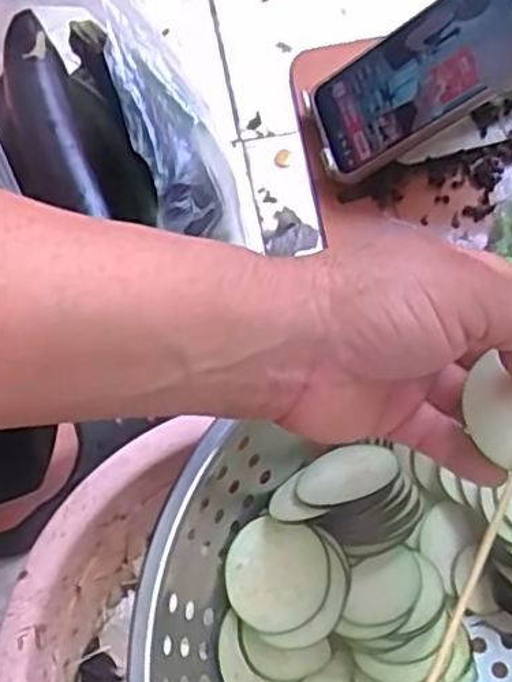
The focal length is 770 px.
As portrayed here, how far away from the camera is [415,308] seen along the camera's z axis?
0.254 m

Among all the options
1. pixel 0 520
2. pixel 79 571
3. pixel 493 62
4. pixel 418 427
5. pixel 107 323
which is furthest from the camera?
pixel 0 520

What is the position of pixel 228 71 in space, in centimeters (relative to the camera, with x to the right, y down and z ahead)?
(-3.2, -30.4, 87.7)

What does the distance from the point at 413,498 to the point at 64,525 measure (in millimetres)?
255

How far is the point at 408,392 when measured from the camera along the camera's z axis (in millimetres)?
306

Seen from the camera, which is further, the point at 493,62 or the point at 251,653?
the point at 493,62

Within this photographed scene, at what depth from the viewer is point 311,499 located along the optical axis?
0.368 metres

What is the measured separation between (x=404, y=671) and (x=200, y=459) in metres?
0.144

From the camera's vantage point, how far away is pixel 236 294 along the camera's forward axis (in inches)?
9.88

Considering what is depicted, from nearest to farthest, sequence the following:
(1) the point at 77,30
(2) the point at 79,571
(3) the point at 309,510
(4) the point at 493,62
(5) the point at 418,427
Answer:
(5) the point at 418,427, (3) the point at 309,510, (4) the point at 493,62, (2) the point at 79,571, (1) the point at 77,30

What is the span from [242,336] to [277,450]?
0.170 m

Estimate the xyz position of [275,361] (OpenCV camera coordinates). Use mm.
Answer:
(6, 7, 255)

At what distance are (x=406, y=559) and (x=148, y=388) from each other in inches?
7.42

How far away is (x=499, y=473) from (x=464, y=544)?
121 millimetres

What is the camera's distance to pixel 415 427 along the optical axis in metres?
0.312

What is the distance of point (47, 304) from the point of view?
230 millimetres

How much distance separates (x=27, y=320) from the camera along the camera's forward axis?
229mm

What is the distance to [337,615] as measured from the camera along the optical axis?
1.193ft

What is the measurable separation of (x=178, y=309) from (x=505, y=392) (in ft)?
0.433

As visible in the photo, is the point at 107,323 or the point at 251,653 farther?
the point at 251,653

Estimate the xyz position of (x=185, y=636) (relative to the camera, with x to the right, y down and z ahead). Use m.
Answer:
(-0.032, 0.134, 0.344)

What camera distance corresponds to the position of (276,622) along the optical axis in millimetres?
365
